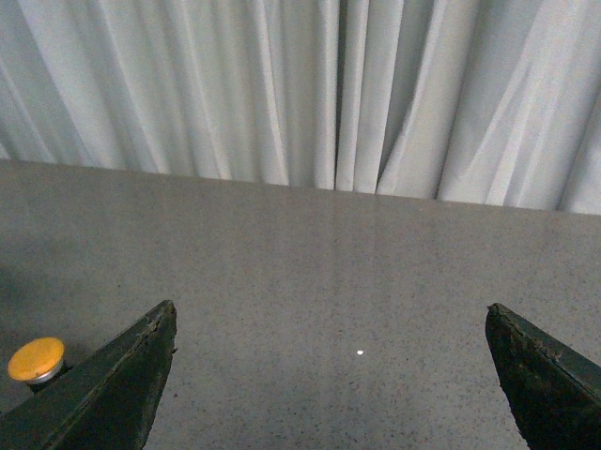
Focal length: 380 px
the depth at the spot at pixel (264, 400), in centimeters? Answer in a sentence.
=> Measured from the camera, the spot at pixel (264, 400) is 33.5 cm away.
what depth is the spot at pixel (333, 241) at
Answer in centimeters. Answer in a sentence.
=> From the lens, the spot at pixel (333, 241) is about 54.6 cm away.
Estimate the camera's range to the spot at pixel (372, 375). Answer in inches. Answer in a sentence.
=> The z-distance from the camera to the spot at pixel (372, 375) is 13.9 in.
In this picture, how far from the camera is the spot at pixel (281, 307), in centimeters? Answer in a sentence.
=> In camera coordinates, the spot at pixel (281, 307) has a depth of 43.4 cm.
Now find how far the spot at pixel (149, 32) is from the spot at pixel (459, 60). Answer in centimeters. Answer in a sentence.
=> Measured point to point, the spot at pixel (459, 60) and the spot at pixel (149, 32) are 49.8 cm apart.
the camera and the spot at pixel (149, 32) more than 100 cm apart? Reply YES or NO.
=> NO.
